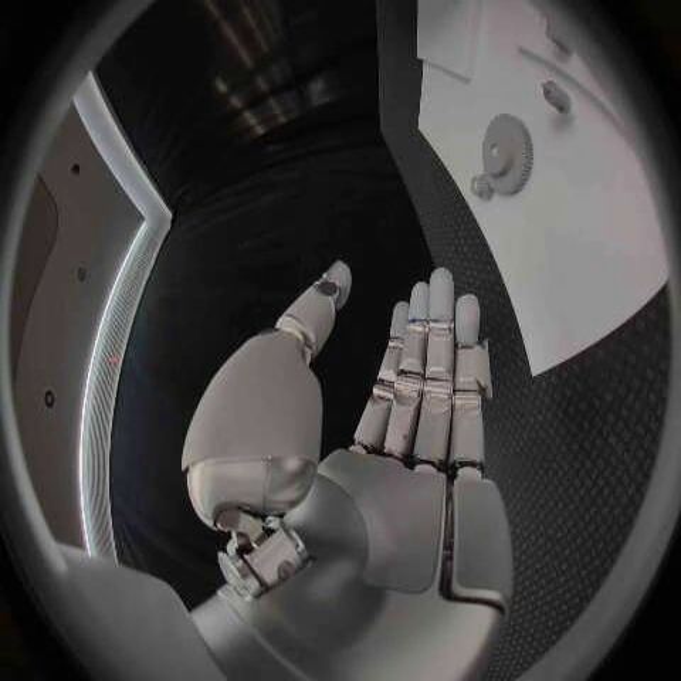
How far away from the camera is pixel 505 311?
0.523 feet

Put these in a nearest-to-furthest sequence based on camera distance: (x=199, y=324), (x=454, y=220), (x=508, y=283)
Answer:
(x=508, y=283) → (x=454, y=220) → (x=199, y=324)

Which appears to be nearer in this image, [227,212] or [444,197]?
[444,197]

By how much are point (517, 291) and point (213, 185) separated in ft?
5.240

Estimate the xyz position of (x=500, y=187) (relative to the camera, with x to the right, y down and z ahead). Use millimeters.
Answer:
(140, -111, 120)

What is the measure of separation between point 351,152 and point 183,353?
1.272 meters

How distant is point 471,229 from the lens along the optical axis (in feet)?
0.645

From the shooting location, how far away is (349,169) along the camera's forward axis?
3.080 ft

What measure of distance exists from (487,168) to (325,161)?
1.152 m

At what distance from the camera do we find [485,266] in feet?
0.602

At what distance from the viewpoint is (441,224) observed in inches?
10.87

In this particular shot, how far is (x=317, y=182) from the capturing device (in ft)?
3.045

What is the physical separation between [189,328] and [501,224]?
1.073 metres

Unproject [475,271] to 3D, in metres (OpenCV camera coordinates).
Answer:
(0.165, -0.070, 0.205)

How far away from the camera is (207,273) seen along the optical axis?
2.705 ft

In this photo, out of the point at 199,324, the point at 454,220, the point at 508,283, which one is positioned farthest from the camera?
the point at 199,324

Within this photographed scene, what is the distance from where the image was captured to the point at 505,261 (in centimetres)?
14.7

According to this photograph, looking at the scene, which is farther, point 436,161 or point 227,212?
point 227,212

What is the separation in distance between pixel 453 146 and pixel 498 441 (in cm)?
30.4

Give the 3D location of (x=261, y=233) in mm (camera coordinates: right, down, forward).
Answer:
(-404, -427, 857)

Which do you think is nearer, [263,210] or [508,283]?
[508,283]

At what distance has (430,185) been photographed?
0.284 metres

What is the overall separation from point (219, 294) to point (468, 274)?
3.051ft
